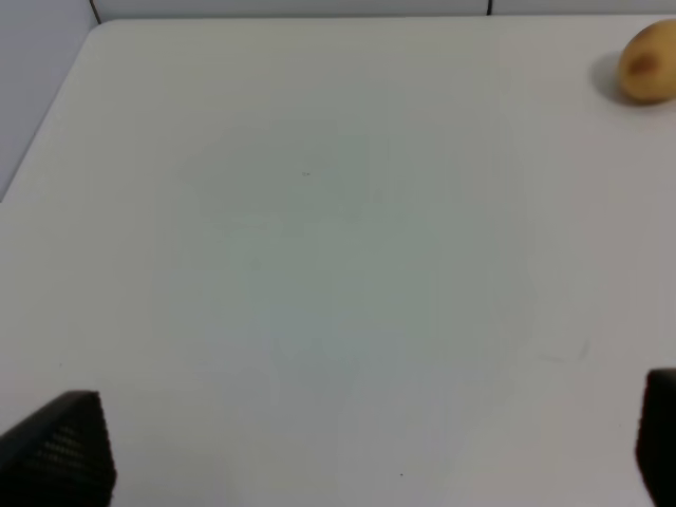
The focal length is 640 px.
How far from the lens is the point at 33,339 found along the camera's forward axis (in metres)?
0.387

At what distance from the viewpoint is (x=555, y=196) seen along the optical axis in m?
0.453

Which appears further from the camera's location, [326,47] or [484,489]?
[326,47]

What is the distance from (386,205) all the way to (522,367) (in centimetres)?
14.8

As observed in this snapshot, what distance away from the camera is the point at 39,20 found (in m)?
0.528

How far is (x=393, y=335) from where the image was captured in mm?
383

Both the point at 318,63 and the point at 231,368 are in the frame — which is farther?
the point at 318,63

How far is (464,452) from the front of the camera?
0.337m

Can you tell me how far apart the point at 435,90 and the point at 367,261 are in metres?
0.191

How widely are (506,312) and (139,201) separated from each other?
0.863 feet

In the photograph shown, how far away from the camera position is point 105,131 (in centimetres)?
50.6

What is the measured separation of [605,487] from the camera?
0.324 m

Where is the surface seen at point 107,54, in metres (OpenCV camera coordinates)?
(-0.209, -0.179, 0.571)

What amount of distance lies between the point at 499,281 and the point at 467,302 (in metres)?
0.027

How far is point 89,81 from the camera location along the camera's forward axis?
0.546m

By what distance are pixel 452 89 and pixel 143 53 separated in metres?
0.273

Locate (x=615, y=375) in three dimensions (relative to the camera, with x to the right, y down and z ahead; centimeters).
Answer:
(15.2, 6.6, 36.3)

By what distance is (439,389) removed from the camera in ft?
1.181

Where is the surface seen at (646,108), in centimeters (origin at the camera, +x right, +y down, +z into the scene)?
(24.0, -11.8, 51.3)

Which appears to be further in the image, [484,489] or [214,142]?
[214,142]

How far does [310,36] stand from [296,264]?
0.867 ft
